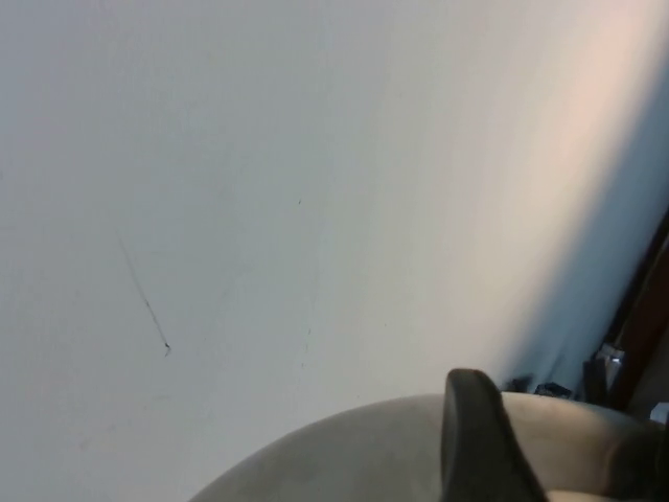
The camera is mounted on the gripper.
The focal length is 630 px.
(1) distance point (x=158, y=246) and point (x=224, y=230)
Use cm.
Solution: roughly 5.3 cm
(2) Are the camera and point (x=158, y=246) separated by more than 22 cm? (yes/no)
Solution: yes
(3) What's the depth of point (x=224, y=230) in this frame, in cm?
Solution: roughly 44.7 cm
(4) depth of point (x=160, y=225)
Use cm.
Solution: roughly 40.4 cm
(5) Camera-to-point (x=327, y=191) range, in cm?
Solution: roughly 50.4 cm
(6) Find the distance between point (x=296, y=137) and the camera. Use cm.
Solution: roughly 45.6 cm
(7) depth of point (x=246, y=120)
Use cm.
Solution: roughly 41.8 cm
